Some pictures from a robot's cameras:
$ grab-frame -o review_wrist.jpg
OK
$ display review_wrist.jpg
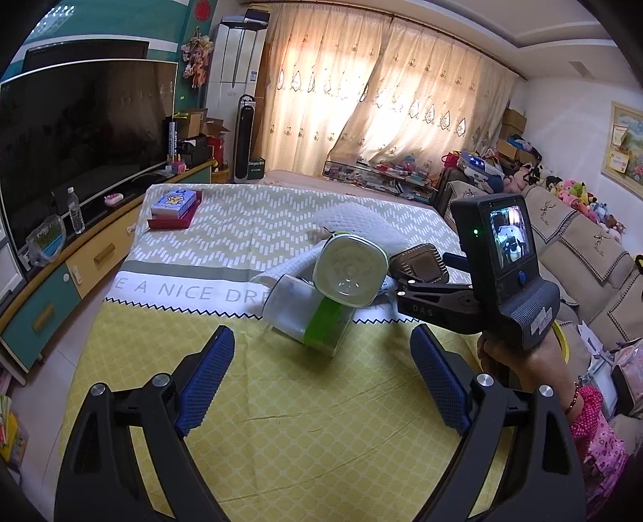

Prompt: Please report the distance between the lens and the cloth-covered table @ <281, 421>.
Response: 15.9 centimetres

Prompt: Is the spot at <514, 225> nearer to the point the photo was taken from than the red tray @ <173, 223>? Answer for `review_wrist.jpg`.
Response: Yes

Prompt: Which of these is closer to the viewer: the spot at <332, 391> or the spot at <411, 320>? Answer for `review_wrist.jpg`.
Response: The spot at <332, 391>

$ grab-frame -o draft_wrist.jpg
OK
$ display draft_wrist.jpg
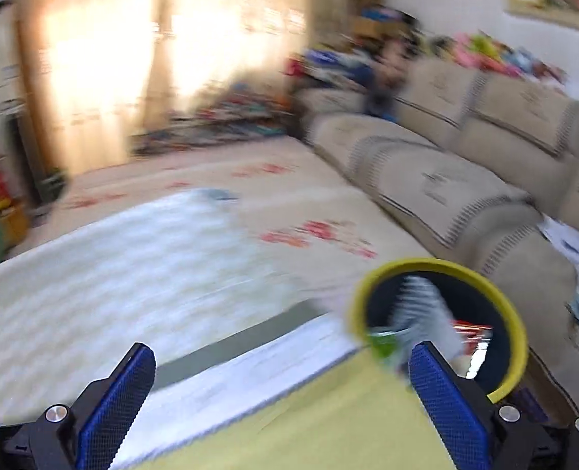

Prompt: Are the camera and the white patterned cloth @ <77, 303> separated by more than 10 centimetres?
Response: Yes

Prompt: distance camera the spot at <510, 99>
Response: 121.9 centimetres

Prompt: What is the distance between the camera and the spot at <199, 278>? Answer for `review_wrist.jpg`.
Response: 26.2 centimetres

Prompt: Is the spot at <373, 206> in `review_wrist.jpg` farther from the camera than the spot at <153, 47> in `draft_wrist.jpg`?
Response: No

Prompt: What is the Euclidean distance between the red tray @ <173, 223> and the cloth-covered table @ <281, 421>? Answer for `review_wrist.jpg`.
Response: 31.0 centimetres

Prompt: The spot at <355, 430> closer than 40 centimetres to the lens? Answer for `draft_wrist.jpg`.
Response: Yes

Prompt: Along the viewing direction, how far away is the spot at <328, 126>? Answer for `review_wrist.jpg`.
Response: 251.2 centimetres

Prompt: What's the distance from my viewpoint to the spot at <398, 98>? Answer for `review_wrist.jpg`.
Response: 221.6 centimetres

